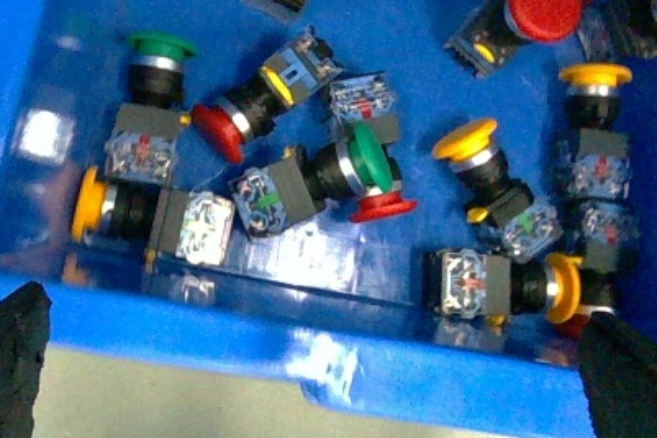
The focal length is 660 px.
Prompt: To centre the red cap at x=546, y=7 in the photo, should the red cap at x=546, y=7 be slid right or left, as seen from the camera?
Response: Left

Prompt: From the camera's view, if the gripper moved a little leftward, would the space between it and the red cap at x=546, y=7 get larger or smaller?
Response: Larger

